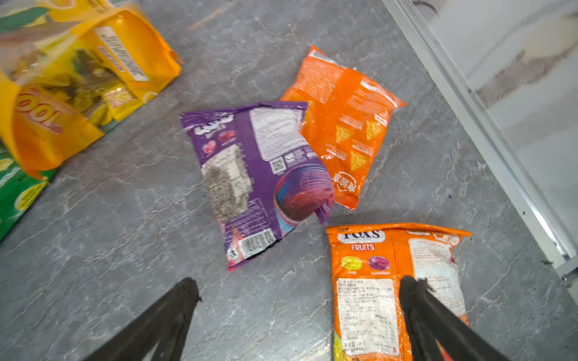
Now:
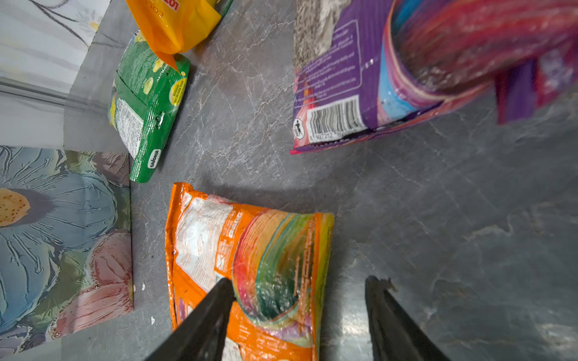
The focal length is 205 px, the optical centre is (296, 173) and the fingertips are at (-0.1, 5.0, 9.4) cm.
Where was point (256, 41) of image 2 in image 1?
[146, 163]
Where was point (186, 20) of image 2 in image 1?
[68, 140]
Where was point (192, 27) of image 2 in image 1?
[72, 143]
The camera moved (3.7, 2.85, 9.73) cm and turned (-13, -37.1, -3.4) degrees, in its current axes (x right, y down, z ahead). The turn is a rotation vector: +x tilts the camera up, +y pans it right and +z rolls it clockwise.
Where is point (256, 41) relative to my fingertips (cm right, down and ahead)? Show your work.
In image 1: (146, 163)
Lens distortion: small, but non-square pixels can throw off triangulation
Estimated depth ≈ 16.7 cm
Right of the camera ≈ -3.3 cm
Down from the camera ≈ -10.1 cm
From the fingertips = (right, down, depth) − fingertips = (-3.3, -10.1, 16.7) − (-0.1, 5.0, 9.4) = (-3.2, -15.1, 7.3) cm
Would the fingertips close on that exact spot? no
